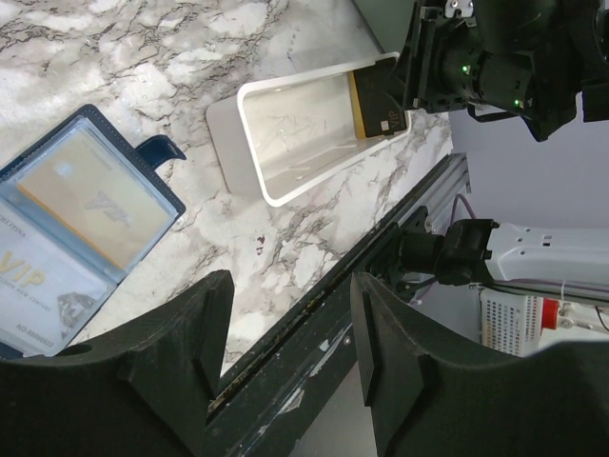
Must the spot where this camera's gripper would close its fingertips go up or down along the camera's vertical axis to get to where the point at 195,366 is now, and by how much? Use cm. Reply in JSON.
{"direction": "down", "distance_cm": 1.8}

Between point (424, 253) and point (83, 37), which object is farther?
point (424, 253)

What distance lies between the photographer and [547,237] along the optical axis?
0.44 metres

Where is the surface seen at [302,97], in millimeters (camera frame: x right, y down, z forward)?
(-6, -147, 405)

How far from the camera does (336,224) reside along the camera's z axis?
18.79 inches

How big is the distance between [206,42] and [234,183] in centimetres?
12.3

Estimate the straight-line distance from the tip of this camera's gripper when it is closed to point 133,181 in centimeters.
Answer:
18.0

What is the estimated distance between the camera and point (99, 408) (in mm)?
57

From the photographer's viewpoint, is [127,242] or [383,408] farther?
[127,242]

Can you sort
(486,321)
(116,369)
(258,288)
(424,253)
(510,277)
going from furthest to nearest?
(486,321) > (424,253) > (510,277) > (258,288) > (116,369)

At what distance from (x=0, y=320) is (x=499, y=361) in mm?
268

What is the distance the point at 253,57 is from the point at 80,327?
0.910 ft

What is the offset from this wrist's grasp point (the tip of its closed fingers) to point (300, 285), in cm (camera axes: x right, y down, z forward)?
(-0.2, 4.2, 28.6)

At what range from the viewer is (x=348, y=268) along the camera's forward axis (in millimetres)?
506

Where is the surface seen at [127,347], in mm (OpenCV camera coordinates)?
(-35, 22, 73)

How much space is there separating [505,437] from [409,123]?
45.0cm

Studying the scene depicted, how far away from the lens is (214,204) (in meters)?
0.34

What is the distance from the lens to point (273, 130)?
380mm

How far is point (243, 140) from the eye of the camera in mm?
289

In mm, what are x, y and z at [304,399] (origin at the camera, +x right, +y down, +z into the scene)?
(-3, 202, 452)

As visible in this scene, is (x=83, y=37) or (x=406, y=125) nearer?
(x=83, y=37)

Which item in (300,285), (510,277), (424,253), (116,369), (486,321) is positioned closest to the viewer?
(116,369)

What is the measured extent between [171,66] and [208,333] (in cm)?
25.8

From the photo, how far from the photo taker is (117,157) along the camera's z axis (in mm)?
263

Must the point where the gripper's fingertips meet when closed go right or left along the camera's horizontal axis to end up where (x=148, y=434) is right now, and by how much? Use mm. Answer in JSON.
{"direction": "left", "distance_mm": 25}

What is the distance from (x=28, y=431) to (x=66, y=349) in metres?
0.03

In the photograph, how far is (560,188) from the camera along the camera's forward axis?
0.69 metres
